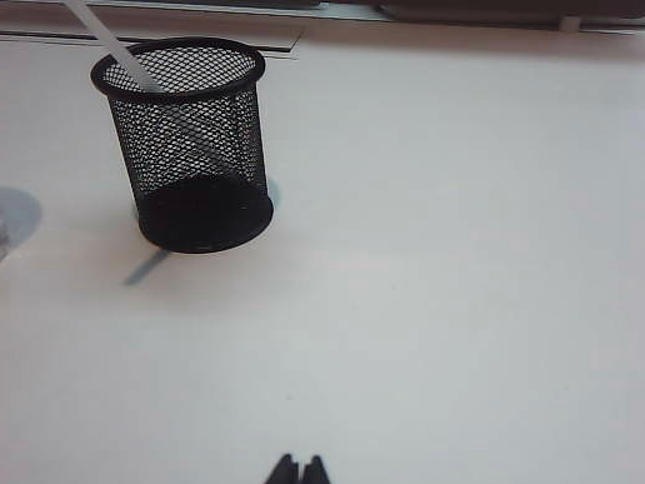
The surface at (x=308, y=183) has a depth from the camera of 40.9 centimeters.
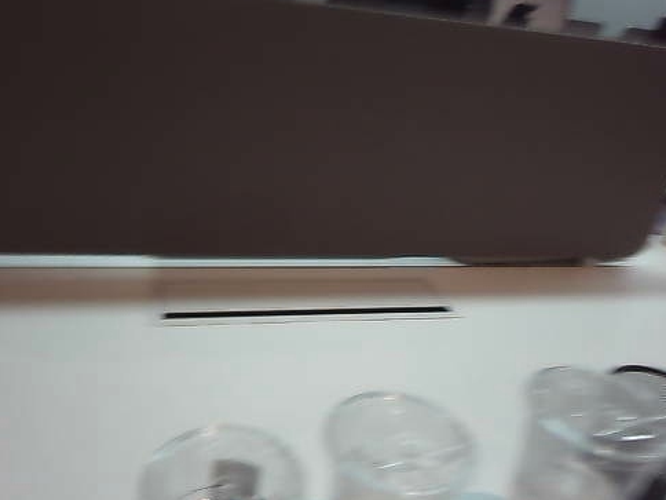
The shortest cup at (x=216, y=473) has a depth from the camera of 36.5 centimeters.
